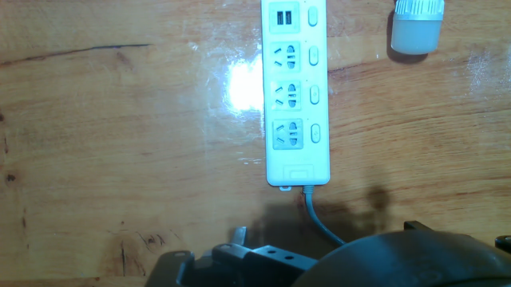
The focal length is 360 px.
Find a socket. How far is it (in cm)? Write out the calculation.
Position in the image: (288, 127)
Opposite edges: (273, 134), (303, 134)
Size in the image = 303 - 273 = 30 px
True size ≈ 3.2 cm
Distance = focal length * true size / size in the image = 360 * 3.2 / 30 = 38.4 cm
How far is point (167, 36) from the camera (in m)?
0.423
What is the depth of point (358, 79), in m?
0.424
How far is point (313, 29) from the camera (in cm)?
39.1
